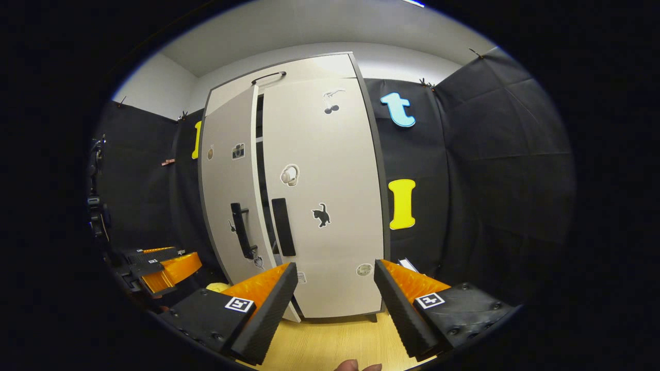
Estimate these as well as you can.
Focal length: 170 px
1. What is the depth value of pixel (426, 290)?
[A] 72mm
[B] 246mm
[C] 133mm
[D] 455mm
[A]
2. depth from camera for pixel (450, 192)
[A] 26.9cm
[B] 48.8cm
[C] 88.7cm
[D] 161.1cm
[C]
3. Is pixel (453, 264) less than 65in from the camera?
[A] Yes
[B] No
[A]
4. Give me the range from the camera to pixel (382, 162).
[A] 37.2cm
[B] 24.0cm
[A]
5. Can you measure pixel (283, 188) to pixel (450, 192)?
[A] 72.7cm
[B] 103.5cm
[B]
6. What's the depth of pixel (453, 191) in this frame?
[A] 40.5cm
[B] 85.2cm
[B]
